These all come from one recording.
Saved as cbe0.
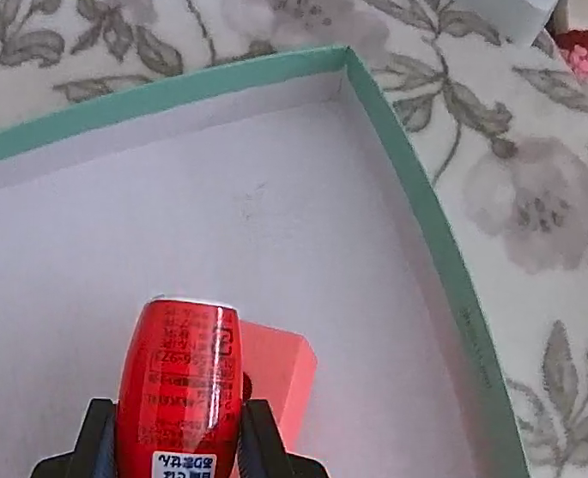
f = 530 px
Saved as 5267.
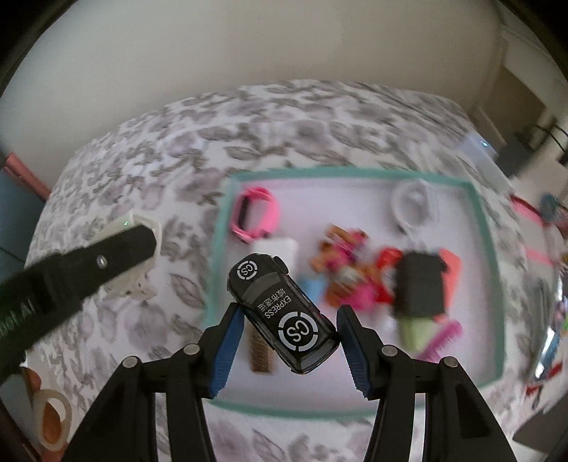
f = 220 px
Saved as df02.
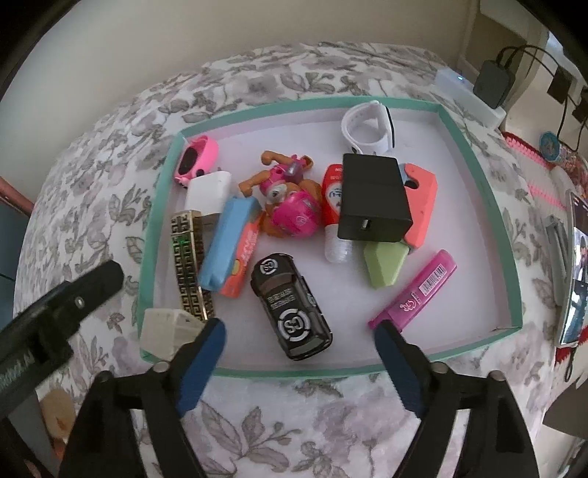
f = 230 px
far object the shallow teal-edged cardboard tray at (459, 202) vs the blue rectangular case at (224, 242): the shallow teal-edged cardboard tray
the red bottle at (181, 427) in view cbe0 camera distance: 10.1cm
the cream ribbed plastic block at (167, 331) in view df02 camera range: 11.0cm
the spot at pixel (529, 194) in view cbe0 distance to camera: 20.6cm
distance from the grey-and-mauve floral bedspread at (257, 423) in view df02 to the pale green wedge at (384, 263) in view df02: 14.8cm
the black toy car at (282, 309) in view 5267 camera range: 10.1cm
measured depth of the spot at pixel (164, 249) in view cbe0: 18.1cm
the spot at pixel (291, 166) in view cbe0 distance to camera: 19.8cm
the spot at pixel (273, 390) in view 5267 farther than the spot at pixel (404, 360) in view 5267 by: 10.2cm
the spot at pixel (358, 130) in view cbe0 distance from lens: 20.1cm
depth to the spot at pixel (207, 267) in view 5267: 22.5cm
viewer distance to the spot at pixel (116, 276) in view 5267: 6.5cm
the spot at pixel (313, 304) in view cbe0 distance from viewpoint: 17.8cm
